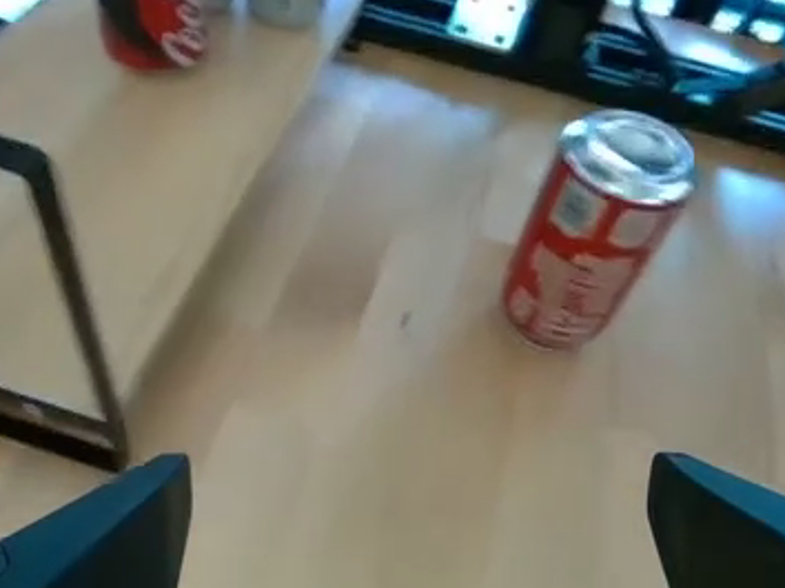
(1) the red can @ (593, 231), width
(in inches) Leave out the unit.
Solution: 2.4
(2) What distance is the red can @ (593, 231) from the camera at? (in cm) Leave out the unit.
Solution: 33.0
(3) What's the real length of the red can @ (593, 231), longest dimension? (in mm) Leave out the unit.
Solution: 126
